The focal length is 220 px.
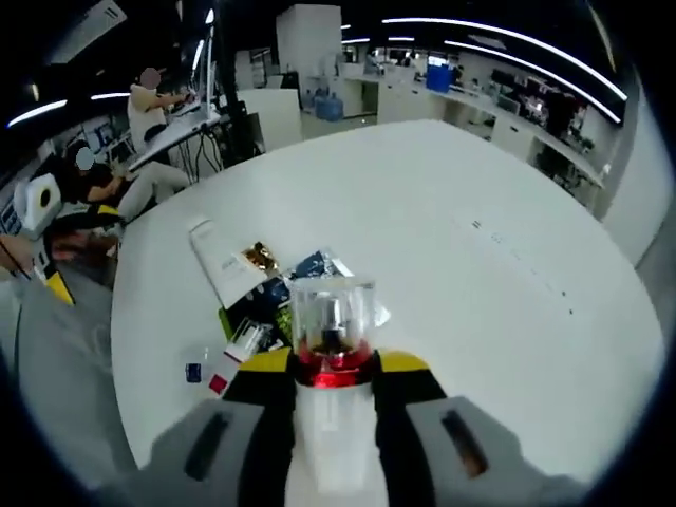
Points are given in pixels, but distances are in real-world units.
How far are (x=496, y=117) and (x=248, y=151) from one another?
2023 millimetres

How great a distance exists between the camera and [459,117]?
2189 millimetres

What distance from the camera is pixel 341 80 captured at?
8.848 ft

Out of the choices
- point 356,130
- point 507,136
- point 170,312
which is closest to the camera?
point 170,312

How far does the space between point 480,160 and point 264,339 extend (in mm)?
646

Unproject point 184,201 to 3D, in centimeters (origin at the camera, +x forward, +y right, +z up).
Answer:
(39.8, -33.5, 11.3)

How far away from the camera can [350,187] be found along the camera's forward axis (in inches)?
14.90

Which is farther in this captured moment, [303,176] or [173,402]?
[303,176]

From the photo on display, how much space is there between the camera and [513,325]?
18.7cm

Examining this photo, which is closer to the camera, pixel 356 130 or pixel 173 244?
pixel 173 244

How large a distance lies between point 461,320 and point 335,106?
3.54m

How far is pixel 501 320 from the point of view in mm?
195

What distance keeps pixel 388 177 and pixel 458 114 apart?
2827mm

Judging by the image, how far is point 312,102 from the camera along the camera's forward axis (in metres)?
3.27

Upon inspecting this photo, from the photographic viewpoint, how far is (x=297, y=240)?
0.972 feet

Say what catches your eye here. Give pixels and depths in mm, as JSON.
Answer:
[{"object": "sachets", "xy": [277, 290], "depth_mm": 238}, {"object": "tube", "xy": [224, 262], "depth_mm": 245}]

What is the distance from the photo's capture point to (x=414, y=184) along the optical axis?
382mm

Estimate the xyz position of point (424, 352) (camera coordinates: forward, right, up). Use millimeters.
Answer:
(187, 85, -97)
